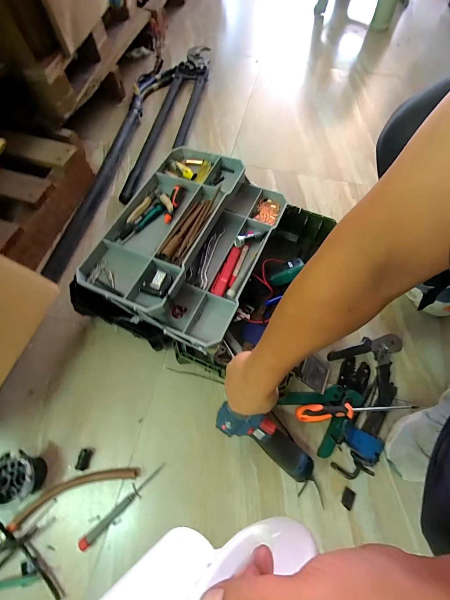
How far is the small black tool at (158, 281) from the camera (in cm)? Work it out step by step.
Opposite edges: (163, 270), (151, 295)
Actual size parallel to the image plane: about 4.8 cm
Apparent size = sqrt((163 - 151)^2 + (295 - 270)^2) = 28 px
Focal length: about 280 px
Depth = focal length * actual size / apparent size = 280 * 4.8 / 28 = 48.0 cm
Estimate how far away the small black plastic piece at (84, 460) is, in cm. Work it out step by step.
Opposite edges: (88, 448), (80, 471)
Actual size parallel to the image plane: about 4.7 cm
Apparent size = sqrt((88 - 80)^2 + (471 - 448)^2) = 24 px
Depth = focal length * actual size / apparent size = 280 * 4.7 / 24 = 54.8 cm
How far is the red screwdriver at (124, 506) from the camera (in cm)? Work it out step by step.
Opposite edges: (79, 549), (164, 464)
Actual size parallel to the image plane: about 21.5 cm
Apparent size = sqrt((164 - 79)^2 + (549 - 464)^2) = 120 px
Depth = focal length * actual size / apparent size = 280 * 21.5 / 120 = 50.2 cm
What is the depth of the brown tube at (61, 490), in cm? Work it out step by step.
Opposite edges: (6, 526), (139, 468)
Actual size parallel to the image plane: about 26.1 cm
Apparent size = sqrt((139 - 6)^2 + (526 - 468)^2) = 145 px
Depth = focal length * actual size / apparent size = 280 * 26.1 / 145 = 50.4 cm
